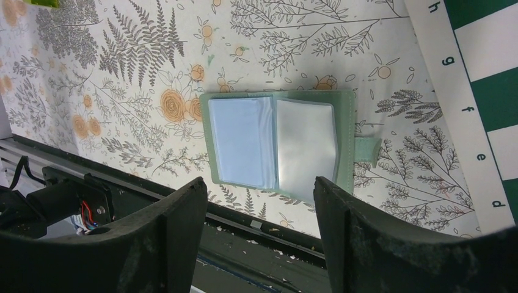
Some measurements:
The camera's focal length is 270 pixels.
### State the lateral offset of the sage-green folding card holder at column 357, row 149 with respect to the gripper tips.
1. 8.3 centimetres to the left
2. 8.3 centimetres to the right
2. 8.3 centimetres to the right

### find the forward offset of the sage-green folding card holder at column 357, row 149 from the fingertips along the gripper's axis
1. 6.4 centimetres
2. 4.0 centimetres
1. 6.4 centimetres

